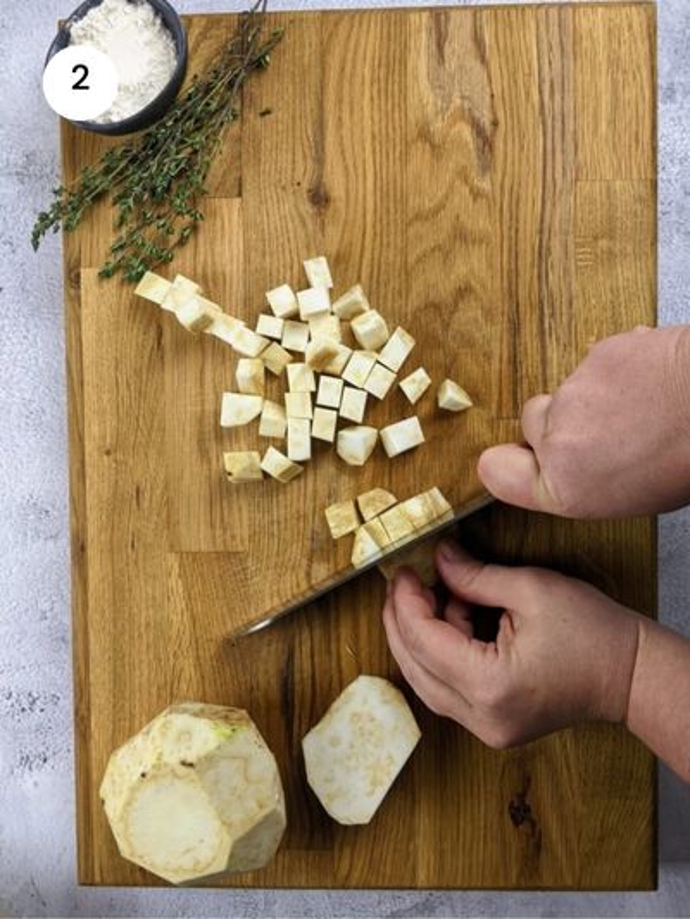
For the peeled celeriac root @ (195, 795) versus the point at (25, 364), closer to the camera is the peeled celeriac root @ (195, 795).
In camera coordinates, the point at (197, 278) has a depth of 34.5 inches.
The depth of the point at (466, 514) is 33.8 inches.
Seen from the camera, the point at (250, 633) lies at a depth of 34.9 inches.
